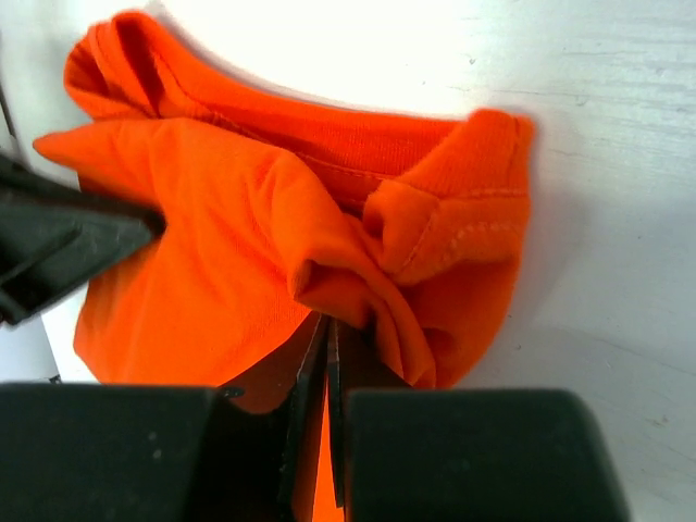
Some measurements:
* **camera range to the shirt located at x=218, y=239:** 0.17 meters
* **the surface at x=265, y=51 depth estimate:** 0.14 meters
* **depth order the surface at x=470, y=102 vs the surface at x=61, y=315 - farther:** the surface at x=61, y=315
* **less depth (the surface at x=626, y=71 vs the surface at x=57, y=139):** the surface at x=626, y=71
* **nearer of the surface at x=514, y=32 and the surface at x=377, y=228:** the surface at x=514, y=32
